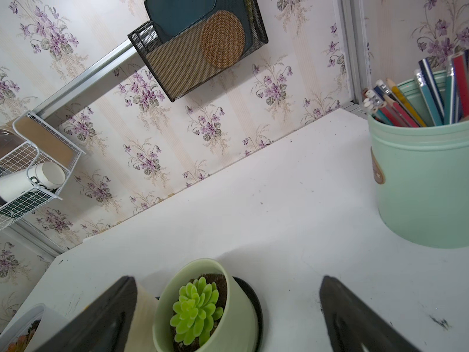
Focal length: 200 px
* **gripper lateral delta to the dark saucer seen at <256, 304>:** Right by 42 mm
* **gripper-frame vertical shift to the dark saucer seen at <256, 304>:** Down by 178 mm
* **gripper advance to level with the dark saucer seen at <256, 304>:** 104 mm
